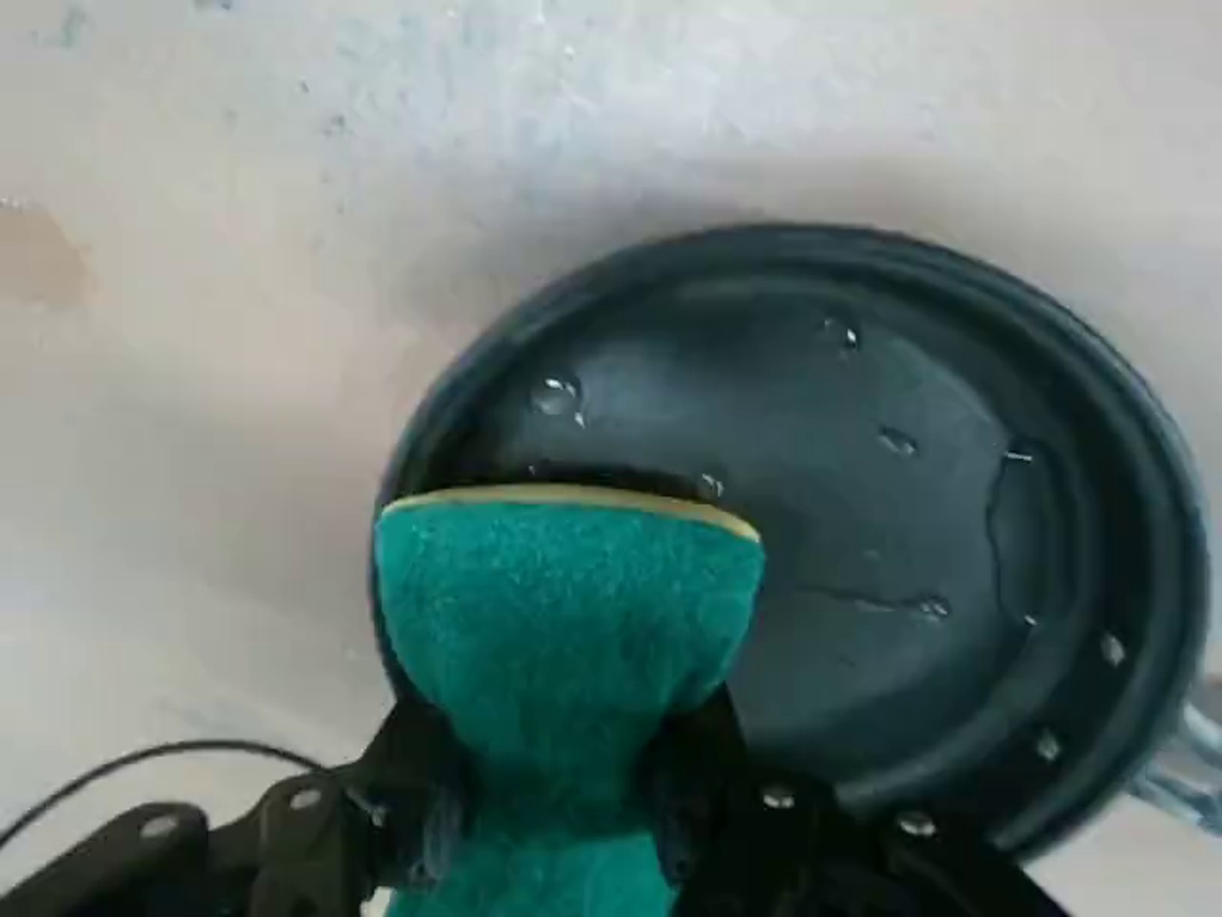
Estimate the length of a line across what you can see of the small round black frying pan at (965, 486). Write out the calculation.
True size ≈ 14.5 cm
Edge pixels: (546, 289), (1179, 707)
Size in pixels = √((1179 - 546)² + (707 - 289)²) = 759 px
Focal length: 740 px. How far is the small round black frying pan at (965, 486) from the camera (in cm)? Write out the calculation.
Depth = focal length × true size / size in pixels = 740 × 14.5 / 759 = 14.1 cm
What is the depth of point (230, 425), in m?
0.179
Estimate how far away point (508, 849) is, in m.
0.124
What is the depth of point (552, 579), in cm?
12.1
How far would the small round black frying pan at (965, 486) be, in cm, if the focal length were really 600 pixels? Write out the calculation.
Depth = focal length × true size / size in pixels = 600 × 14.5 / 759 = 11.5 cm
